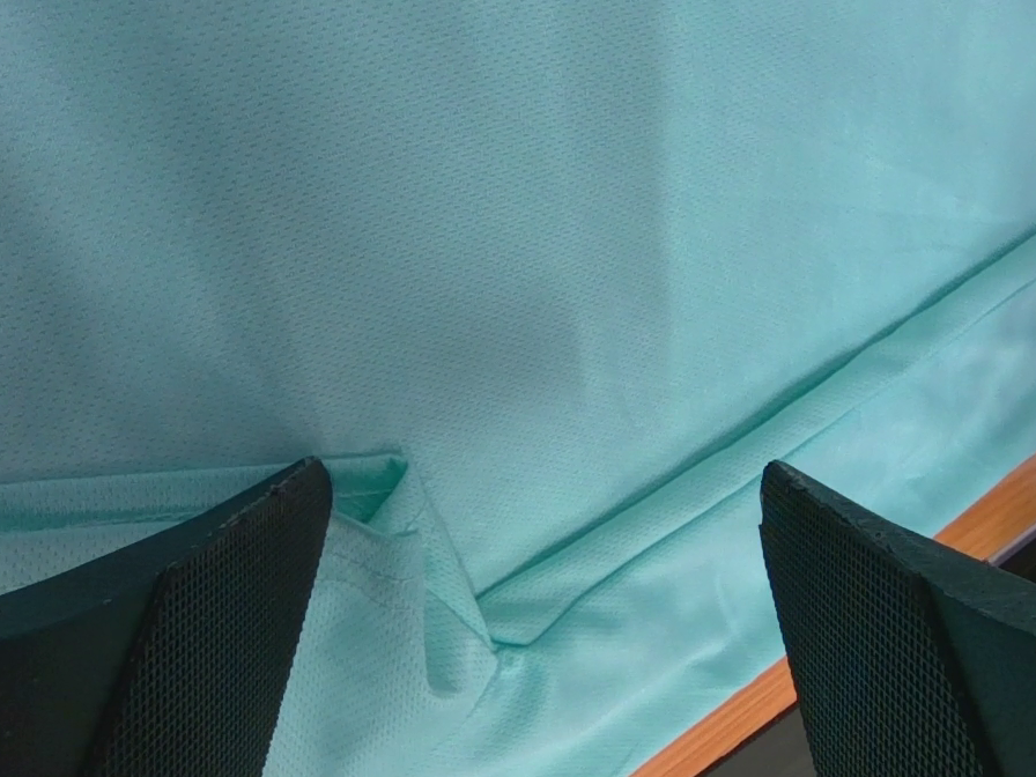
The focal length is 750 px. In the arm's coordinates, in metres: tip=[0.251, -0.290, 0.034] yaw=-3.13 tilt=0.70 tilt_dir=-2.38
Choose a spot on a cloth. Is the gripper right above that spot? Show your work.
Cloth: at (553, 234)
Going straight down, the gripper lands at: (479, 426)
Gap right in the image ≈ 0.017 m
Gap up in the image ≈ 0.042 m
Image right, in the arm's axes = (cos(yaw), sin(yaw)) = (cos(-3.13), sin(-3.13)) = (-1.000, -0.012)
Image up, in the arm's axes = (-sin(yaw), cos(yaw)) = (0.012, -1.000)
Move = gap right × image right + gap up × image up = 0.017 × (-1.000, -0.012) + 0.042 × (0.012, -1.000) = (-0.016, -0.042) m
Target = tip + move = (0.251, -0.290) + (-0.016, -0.042) = (0.235, -0.332) m
Distance to move = √((-0.016)² + (-0.042)²) = 0.045 m
Lined up (within 0.02 m)? 0.045 ≥ 0.02, so no
